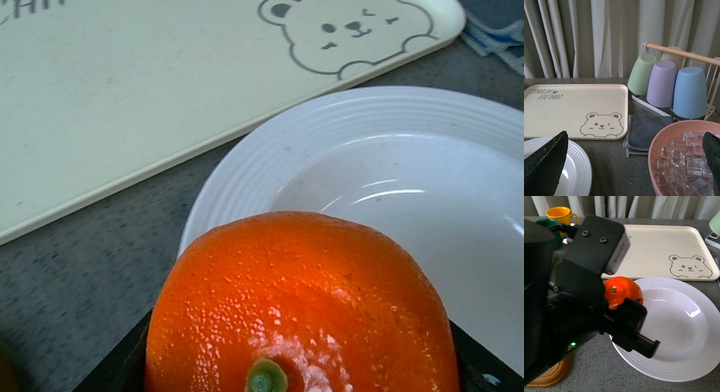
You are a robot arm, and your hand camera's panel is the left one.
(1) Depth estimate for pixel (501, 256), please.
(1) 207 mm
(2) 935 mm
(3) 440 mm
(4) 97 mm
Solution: (1)
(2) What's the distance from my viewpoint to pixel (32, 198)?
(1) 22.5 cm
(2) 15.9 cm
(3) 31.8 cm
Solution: (1)
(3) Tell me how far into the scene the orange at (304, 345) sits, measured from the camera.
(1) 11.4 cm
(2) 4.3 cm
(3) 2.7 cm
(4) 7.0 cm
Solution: (4)
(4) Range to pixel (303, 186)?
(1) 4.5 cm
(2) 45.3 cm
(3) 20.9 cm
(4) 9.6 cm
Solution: (3)
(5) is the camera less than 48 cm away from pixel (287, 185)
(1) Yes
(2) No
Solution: (1)
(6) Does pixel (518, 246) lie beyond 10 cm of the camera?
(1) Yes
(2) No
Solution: (1)
